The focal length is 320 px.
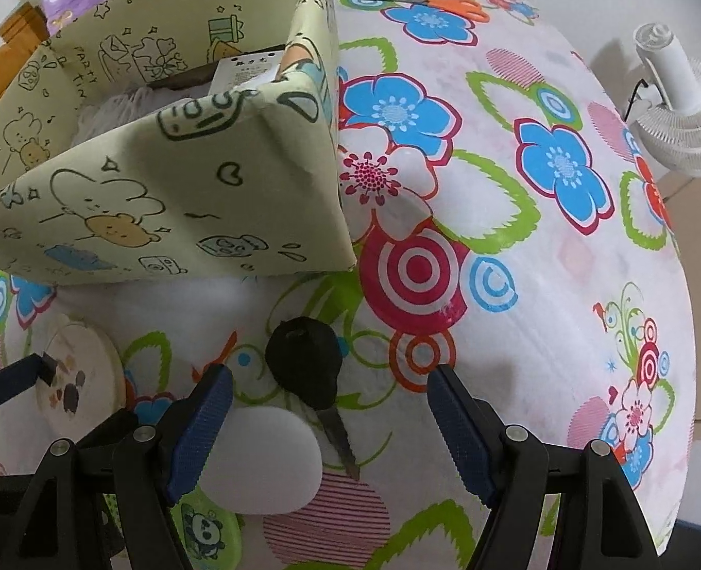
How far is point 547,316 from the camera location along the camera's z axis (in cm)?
13.7

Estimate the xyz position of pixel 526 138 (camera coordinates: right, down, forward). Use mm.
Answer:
(114, -93, 166)

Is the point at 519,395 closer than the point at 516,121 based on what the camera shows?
Yes

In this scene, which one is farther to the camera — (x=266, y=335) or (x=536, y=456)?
(x=266, y=335)

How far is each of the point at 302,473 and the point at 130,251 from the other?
0.346 feet

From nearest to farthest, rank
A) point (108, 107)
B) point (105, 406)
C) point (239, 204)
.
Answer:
point (239, 204) < point (105, 406) < point (108, 107)

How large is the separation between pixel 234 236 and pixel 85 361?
12.4cm

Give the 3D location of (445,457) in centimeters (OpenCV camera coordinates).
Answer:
(4.3, 7.6, 12.2)

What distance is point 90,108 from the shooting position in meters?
0.145

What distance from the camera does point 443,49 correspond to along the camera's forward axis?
0.622ft

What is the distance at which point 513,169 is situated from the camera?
0.159m

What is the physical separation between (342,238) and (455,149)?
0.107 metres

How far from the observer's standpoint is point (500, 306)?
0.139 m

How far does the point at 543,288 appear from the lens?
141 millimetres

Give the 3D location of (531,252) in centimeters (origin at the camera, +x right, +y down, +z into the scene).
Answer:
(9.5, -1.7, 14.6)

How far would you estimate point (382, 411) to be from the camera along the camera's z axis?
128 millimetres

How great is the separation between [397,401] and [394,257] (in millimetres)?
64

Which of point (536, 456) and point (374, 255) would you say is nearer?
point (536, 456)

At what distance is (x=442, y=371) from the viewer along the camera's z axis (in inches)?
4.25

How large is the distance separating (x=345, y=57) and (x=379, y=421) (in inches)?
8.97

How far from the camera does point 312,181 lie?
68mm

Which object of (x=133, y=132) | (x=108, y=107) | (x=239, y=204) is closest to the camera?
(x=133, y=132)

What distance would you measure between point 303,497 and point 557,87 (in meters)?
0.324
